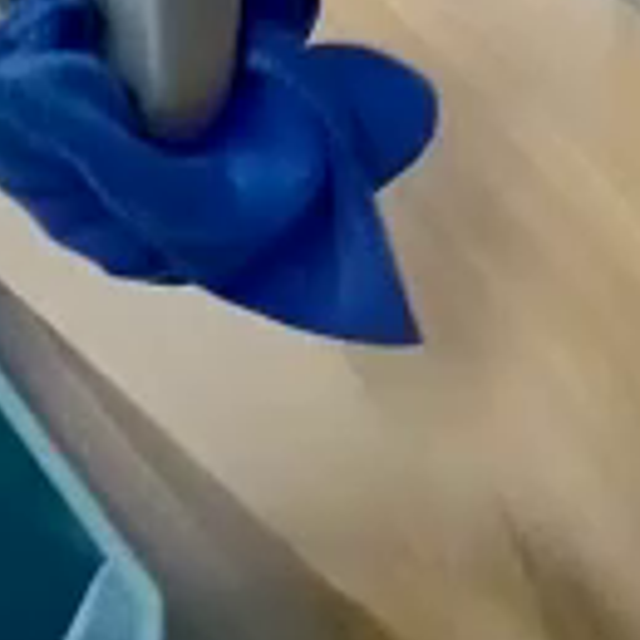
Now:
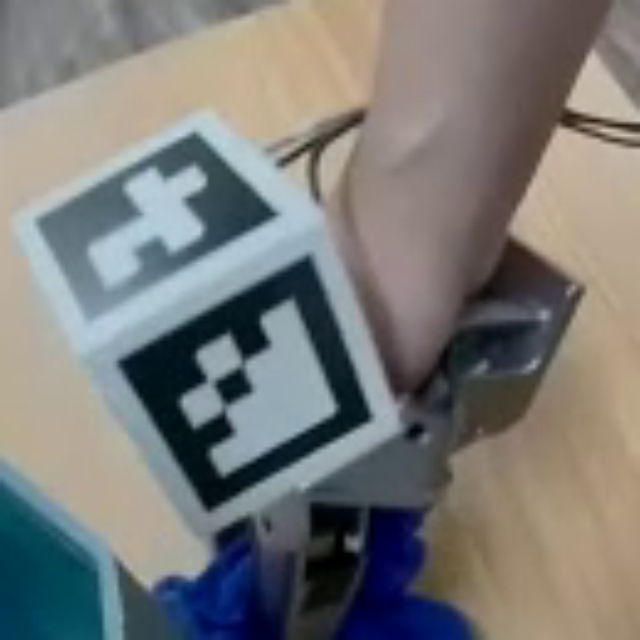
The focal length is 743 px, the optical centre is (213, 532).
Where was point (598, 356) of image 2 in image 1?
[507, 113]
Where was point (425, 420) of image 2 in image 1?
moved
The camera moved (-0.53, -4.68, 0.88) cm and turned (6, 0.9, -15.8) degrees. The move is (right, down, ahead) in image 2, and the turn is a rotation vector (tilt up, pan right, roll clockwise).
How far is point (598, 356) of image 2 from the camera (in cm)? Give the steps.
In image 1: (507, 113)
Lens distortion: too large to triangulate
Estimated depth ≈ 38.9 cm
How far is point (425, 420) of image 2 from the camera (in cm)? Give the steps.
In image 1: it moved, so can't triangulate
Estimated depth ≈ 20.7 cm
